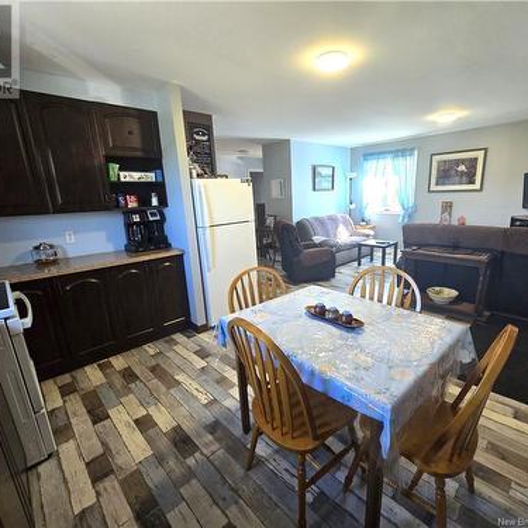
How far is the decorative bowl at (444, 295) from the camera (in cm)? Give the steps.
Edge pixels: (426, 292), (458, 295)
True span ≈ 37.0 cm
Span in pixels = √((458 − 426)² + (295 − 292)²) = 32 px
Focal length ≈ 280 px
Depth = focal length × true span ÷ span in pixels = 280 × 37.0 ÷ 32 = 323.8 cm
